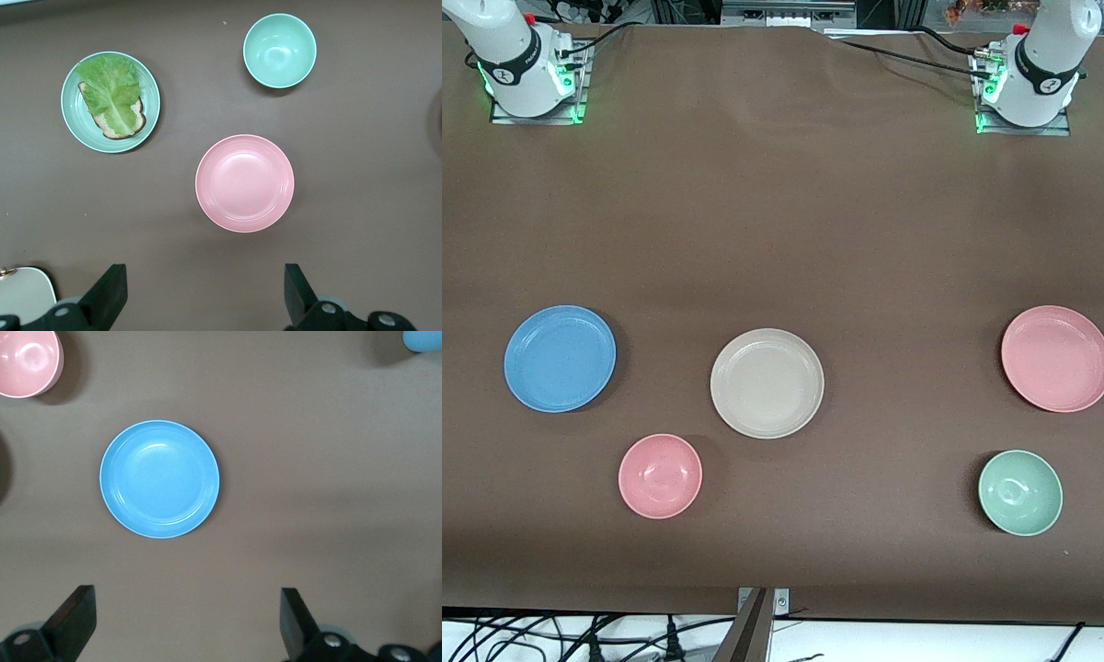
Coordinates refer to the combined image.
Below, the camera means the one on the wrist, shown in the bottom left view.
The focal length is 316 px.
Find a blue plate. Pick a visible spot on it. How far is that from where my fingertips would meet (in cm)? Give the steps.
Where the fingertips would meet: pixel (190, 594), depth ~ 16.4 cm
Blue plate: pixel (160, 479), depth ~ 53.6 cm
Forward = object depth - fingertip depth = 53.6 - 16.4 = 37.2 cm
Right of the fingertips ~ -7.6 cm
Down from the fingertips ~ -6.1 cm
Total distance = sqrt(forward**2 + right**2 + down**2) = sqrt(37.2**2 + (-7.6)**2 + (-6.1)**2) = 38.5 cm
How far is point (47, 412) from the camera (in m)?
0.53
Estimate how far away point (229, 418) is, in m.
0.52
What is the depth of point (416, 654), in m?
0.10
